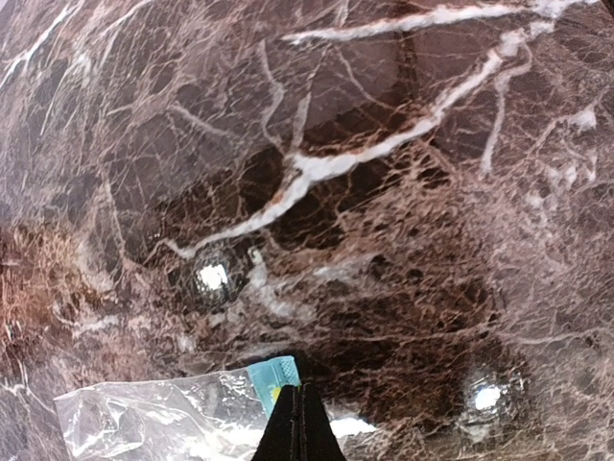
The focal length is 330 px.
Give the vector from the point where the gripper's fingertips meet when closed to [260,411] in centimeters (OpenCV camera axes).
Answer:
(-1.4, 1.4, 1.5)

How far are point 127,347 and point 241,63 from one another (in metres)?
0.127

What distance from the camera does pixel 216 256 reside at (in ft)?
0.360

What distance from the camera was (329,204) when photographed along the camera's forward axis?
0.097 meters

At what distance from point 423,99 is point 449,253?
1.77 inches

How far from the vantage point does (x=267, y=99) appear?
0.101m

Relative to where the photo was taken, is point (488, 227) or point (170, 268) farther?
point (170, 268)

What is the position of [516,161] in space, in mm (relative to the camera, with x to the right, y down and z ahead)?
(62, -20, 78)

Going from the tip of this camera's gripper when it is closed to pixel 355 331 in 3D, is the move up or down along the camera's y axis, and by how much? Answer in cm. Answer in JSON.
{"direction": "up", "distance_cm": 2.1}

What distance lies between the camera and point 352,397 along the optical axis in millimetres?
97

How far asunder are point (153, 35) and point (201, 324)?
12.2 cm

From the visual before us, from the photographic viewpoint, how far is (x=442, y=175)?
0.086 meters

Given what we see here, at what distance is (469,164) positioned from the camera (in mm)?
83

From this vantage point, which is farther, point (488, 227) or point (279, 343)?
point (279, 343)

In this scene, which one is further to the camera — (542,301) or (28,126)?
(28,126)

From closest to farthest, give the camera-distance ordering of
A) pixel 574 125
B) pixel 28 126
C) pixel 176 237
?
1. pixel 574 125
2. pixel 176 237
3. pixel 28 126

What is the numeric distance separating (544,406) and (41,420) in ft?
1.041

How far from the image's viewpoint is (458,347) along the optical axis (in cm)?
8.6

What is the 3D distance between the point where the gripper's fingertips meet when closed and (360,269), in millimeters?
45

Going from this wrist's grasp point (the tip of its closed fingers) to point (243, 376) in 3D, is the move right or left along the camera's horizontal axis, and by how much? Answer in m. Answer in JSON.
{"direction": "left", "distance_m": 0.020}

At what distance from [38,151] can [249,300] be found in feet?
0.521

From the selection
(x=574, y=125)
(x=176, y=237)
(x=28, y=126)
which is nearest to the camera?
(x=574, y=125)

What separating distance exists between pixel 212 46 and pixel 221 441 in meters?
0.156

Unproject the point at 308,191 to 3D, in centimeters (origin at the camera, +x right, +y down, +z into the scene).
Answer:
(0.3, -1.2, 9.8)

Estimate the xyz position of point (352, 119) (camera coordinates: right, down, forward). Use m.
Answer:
(0.016, -0.033, 0.093)

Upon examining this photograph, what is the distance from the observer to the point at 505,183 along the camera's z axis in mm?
80

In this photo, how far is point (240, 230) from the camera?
106 millimetres
